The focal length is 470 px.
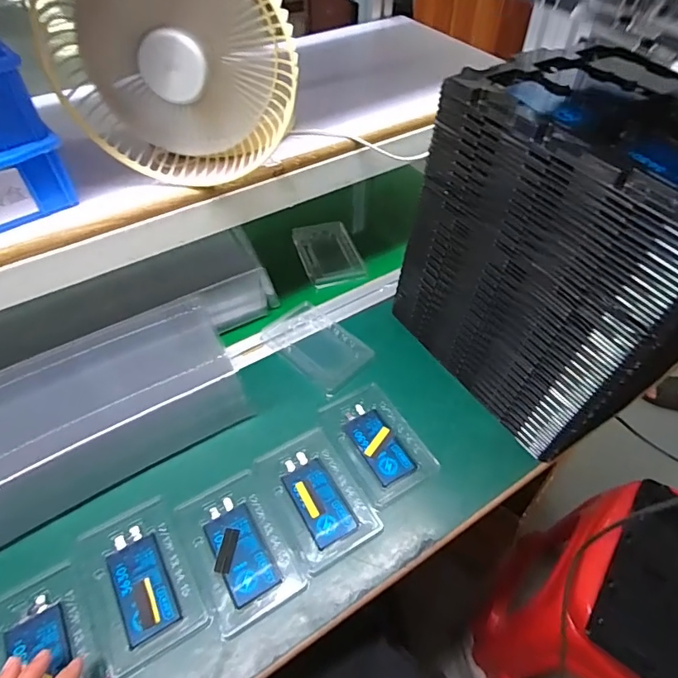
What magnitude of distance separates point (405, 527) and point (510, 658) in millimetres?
591

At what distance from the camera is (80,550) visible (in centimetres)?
43.6

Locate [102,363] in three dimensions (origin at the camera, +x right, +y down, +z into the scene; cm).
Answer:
(-24.8, 2.6, 48.9)

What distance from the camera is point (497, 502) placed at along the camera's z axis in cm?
48.0

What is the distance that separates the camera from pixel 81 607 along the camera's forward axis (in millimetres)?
408

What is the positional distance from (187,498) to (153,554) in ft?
0.188

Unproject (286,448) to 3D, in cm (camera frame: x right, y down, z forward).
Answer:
(-5.7, 11.9, 50.6)

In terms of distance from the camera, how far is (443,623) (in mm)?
1017

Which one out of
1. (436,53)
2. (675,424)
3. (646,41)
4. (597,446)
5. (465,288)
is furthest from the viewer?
(675,424)

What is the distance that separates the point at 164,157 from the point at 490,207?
1.033 ft

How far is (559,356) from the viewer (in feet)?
1.424

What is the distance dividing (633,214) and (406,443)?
1.005 feet

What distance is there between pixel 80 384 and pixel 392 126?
435 millimetres

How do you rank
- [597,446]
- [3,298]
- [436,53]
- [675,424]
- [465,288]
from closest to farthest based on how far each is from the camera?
[3,298]
[465,288]
[436,53]
[597,446]
[675,424]

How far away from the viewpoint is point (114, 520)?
45.4cm

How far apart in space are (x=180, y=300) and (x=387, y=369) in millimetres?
260

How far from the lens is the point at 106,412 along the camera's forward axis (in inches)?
17.19

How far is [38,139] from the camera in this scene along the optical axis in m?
0.368

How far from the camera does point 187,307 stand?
0.531m

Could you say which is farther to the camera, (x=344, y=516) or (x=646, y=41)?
(x=344, y=516)

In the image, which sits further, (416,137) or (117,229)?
(416,137)

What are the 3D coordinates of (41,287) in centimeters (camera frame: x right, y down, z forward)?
(-26.8, -4.7, 42.0)

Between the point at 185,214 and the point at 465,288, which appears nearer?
the point at 185,214
